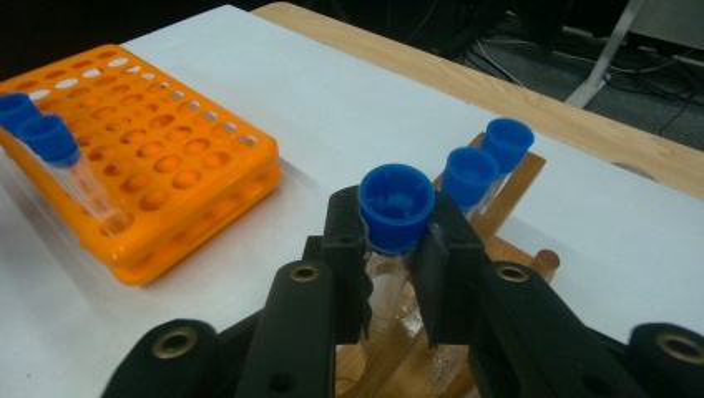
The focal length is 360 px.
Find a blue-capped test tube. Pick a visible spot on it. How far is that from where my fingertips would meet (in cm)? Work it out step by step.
Where the fingertips would meet: pixel (379, 219), depth ≈ 11.2 cm
Blue-capped test tube: pixel (45, 135), depth ≈ 14.5 cm
Forward = object depth - fingertip depth = 14.5 - 11.2 = 3.3 cm
Right of the fingertips ≈ -13.3 cm
Down from the fingertips ≈ -3.2 cm
Straight-line distance = sqrt(forward^2 + right^2 + down^2) = sqrt(3.3^2 + (-13.3)^2 + (-3.2)^2) = 14.1 cm
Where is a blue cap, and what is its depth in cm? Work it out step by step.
Pixel: (508, 136)
Opposite edges: (487, 128), (522, 157)
Size in the image = sqrt((522 - 487)^2 + (157 - 128)^2) = 45 px
Actual size ≈ 1.5 cm
Depth = focal length * actual size / size in the image = 360 * 1.5 / 45 = 12.0 cm
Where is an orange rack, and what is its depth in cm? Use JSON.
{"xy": [185, 161], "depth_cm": 23.3}
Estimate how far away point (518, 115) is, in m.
0.37
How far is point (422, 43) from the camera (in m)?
1.49
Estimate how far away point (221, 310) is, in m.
0.21
